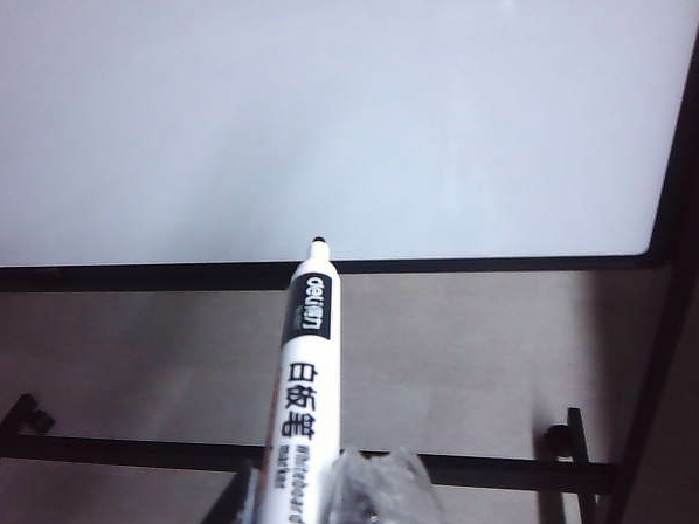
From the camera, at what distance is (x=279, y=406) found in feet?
0.335

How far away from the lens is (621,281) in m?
1.416

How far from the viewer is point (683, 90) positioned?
14.21 inches

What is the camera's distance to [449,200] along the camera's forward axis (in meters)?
0.444

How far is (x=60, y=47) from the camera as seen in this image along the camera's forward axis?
42.0 cm

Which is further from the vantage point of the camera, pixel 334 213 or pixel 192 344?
pixel 192 344

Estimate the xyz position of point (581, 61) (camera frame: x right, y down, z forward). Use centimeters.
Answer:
(15.6, -13.5, 36.0)

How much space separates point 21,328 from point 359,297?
1.098 metres

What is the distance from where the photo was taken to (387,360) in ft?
4.380

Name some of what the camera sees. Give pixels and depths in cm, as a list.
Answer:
- marker pen [302,399]: 10.2 cm

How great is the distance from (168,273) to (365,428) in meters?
0.770

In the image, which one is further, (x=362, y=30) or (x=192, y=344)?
(x=192, y=344)

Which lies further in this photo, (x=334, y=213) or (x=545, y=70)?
(x=334, y=213)

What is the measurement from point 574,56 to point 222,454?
680 mm

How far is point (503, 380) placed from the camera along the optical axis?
1230 millimetres

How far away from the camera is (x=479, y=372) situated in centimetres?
125.9

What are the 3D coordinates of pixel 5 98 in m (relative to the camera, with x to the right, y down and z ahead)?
(-0.295, -0.140, 0.459)

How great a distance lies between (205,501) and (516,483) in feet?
2.326
